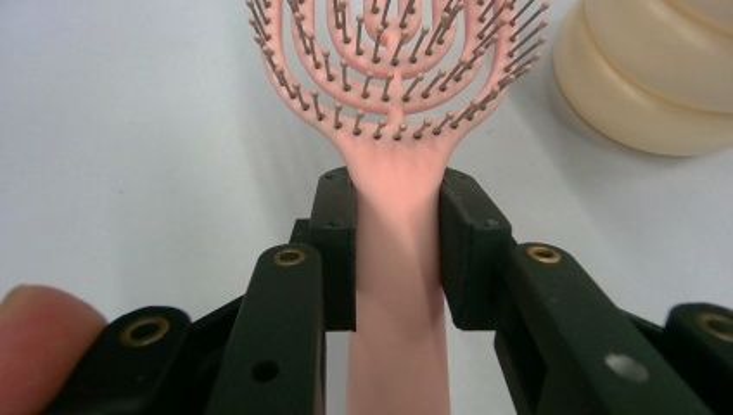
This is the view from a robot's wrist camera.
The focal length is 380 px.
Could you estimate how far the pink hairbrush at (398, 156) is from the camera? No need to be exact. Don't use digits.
Ninety millimetres
